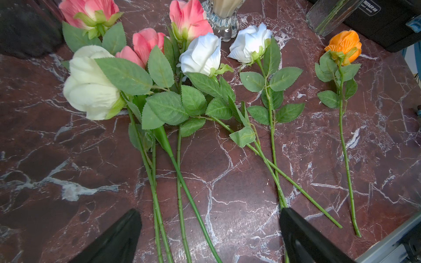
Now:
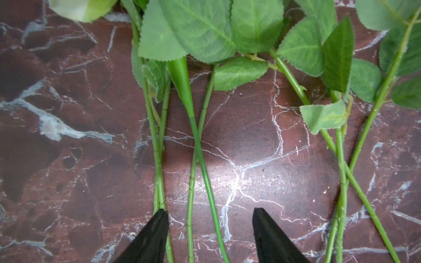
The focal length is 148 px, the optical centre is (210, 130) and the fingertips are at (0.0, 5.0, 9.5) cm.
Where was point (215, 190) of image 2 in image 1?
[197, 204]
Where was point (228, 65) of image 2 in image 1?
[186, 123]
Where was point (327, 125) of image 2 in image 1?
[247, 141]
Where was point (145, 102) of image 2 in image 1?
[141, 155]
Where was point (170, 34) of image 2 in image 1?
[155, 116]
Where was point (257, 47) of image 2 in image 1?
[199, 112]
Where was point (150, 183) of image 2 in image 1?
[149, 214]
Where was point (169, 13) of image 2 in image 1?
[154, 108]
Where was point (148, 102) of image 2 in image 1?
[144, 154]
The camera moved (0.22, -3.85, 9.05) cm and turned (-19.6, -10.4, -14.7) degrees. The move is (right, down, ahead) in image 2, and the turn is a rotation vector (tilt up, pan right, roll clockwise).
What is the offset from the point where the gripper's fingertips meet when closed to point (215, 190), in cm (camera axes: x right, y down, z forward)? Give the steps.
Match in image 1: (197, 204)
Lens distortion: small
Without the rotation = (197, 204) rotated by (19.6, 10.4, 14.7) degrees = (213, 146)
Parallax in y = 146 - 190 = -44 px
Pixels from centre = 146 - 130 = 16 px
Depth = (focal length * move down - pixels from centre * move ahead) / parallax = (148 * (-3.85) - 16 * 9.05) / (-44) = (-569.8 - 144.8) / (-44) = -714.6 / (-44) = 16.2 cm
Right of the camera ≈ 0.6 cm
Down from the camera ≈ 6.1 cm
Offset = (right, down, depth) - fingertips = (0.6, 6.1, 16.2) - (0.0, 5.0, 9.5) = (0.6, 1.1, 6.7) cm
Would the fingertips close on that exact spot? no
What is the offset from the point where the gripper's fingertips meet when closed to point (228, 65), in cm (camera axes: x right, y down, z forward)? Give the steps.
Match in image 1: (186, 123)
Lens distortion: small
Without the rotation = (186, 123) rotated by (19.6, 10.4, 14.7) degrees = (222, 67)
Parallax in x = 222 - 228 = -6 px, too small to triangulate
Depth by eye ≈ 10.4 cm
Right of the camera ≈ 1.3 cm
Down from the camera ≈ -4.3 cm
Offset = (right, down, depth) - fingertips = (1.3, -4.3, 10.4) - (0.0, 5.0, 9.5) = (1.3, -9.3, 0.9) cm
Would the fingertips close on that exact spot? no
